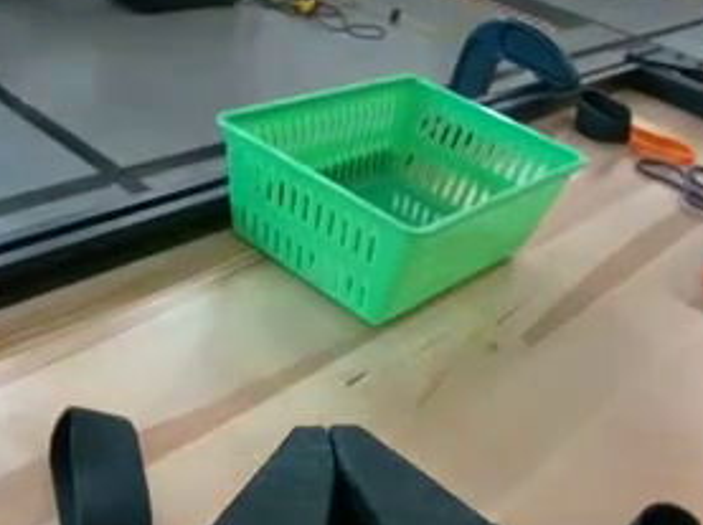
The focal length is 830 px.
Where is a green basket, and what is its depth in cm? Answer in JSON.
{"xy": [397, 186], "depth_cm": 45.1}
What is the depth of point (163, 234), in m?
0.366
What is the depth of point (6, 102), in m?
2.532
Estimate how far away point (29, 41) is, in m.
2.951
